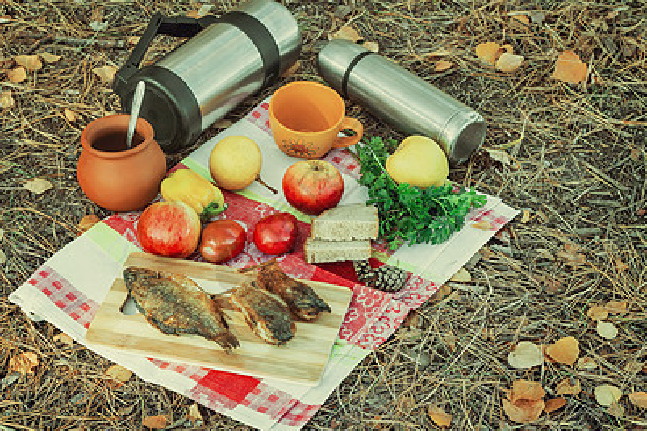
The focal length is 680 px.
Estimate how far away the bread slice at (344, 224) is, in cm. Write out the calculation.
Edge pixels: (311, 224), (379, 221)
Physical size: about 21.2 cm
Apparent size = sqrt((379 - 311)^2 + (224 - 221)^2) = 68 px
Distance = focal length * physical size / apparent size = 680 * 21.2 / 68 = 212.0 cm
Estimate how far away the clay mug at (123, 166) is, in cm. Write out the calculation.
Edge pixels: (121, 113), (121, 212)
Physical size: about 31.6 cm
Apparent size = 212 - 113 = 99 px
Distance = focal length * physical size / apparent size = 680 * 31.6 / 99 = 217.1 cm
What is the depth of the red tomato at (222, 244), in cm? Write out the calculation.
Edge pixels: (200, 241), (246, 241)
Physical size: about 14.2 cm
Apparent size = 246 - 200 = 46 px
Distance = focal length * physical size / apparent size = 680 * 14.2 / 46 = 209.9 cm
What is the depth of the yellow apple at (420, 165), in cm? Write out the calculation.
Edge pixels: (385, 163), (448, 163)
Physical size: about 21.2 cm
Apparent size = 448 - 385 = 63 px
Distance = focal length * physical size / apparent size = 680 * 21.2 / 63 = 228.8 cm
